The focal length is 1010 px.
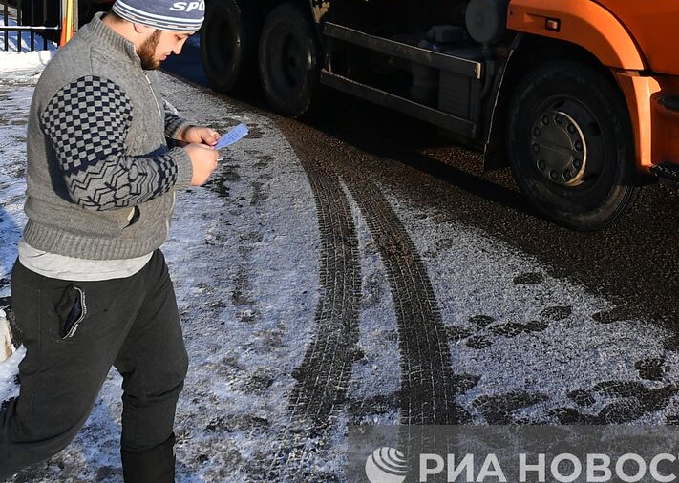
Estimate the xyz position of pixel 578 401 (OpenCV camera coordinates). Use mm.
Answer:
(955, 636, 4091)

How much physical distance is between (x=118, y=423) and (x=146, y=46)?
163cm

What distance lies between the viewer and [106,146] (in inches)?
103

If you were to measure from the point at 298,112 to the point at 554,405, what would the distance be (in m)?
5.59

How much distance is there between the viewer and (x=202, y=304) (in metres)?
4.96

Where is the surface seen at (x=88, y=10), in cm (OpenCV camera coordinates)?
(-388, -357, 1537)

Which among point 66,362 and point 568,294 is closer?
point 66,362

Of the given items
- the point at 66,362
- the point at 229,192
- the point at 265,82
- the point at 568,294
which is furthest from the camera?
the point at 265,82

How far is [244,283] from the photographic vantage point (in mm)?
5265

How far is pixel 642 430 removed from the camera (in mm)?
3886

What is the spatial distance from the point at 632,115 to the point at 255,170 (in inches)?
118

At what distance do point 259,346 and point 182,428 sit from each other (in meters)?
0.77

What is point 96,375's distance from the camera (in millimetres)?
2851

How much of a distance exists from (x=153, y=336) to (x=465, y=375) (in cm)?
168

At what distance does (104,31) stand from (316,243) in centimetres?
327

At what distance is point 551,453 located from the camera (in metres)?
3.71

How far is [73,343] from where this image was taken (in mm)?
2773

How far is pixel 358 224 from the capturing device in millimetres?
6315

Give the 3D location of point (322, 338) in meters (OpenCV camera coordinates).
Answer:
(-0.08, 0.44, 4.64)

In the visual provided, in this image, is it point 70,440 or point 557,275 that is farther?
point 557,275

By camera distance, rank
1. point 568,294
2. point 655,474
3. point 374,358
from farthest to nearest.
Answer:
1. point 568,294
2. point 374,358
3. point 655,474

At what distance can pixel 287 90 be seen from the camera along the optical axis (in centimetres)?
935
